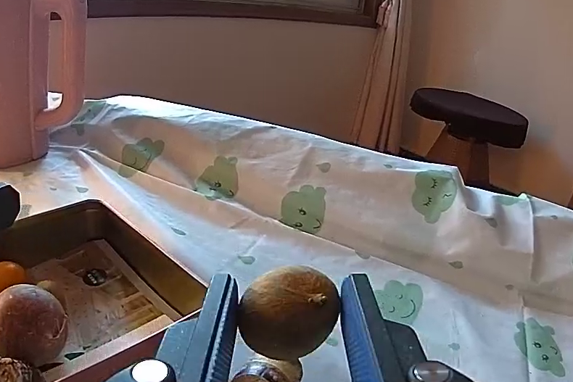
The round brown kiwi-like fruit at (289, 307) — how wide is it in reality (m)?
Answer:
0.029
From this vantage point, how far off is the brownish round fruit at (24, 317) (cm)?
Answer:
19.8
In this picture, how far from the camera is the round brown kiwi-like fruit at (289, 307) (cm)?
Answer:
11.1
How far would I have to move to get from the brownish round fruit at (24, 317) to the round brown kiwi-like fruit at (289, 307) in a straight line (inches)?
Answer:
6.7
